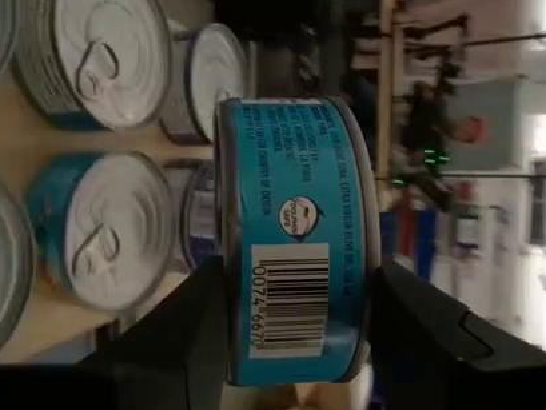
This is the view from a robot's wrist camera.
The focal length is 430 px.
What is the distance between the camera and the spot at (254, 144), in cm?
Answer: 9.9
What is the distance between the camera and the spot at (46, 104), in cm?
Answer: 19.6
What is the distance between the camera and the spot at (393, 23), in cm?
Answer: 266.0
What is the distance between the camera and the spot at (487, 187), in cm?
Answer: 466.3
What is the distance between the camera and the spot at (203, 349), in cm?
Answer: 7.4
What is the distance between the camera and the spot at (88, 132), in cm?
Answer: 23.3
